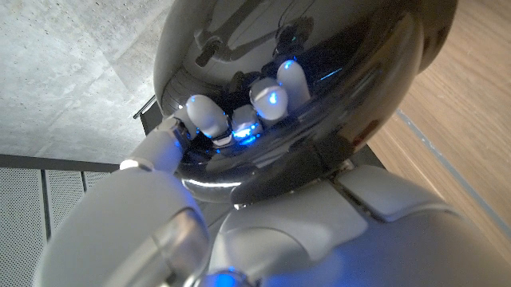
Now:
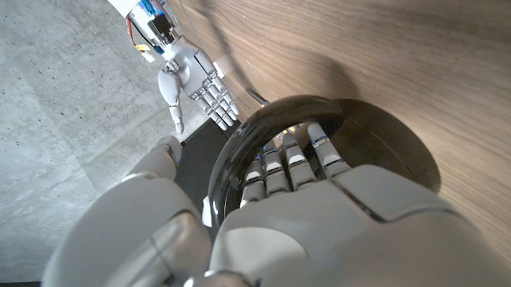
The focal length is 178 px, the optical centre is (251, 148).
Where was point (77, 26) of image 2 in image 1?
out of view
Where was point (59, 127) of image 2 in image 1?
[79, 15]
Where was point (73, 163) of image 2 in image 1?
[102, 60]
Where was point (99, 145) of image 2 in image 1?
[122, 41]
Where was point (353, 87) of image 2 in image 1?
out of view
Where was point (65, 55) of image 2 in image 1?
out of view
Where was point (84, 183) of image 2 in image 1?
[116, 82]
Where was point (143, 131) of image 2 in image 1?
[162, 27]
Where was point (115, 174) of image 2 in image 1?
[142, 75]
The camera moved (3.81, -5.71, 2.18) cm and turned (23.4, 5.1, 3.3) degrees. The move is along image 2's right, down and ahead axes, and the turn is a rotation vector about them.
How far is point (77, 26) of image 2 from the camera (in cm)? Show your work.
Match in image 1: out of view, so can't triangulate
Depth by eye ≈ 61.1 cm
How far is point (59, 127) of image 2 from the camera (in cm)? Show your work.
Match in image 1: (79, 15)
Lens distortion: small, but non-square pixels can throw off triangulation
Depth by eye ≈ 73.6 cm
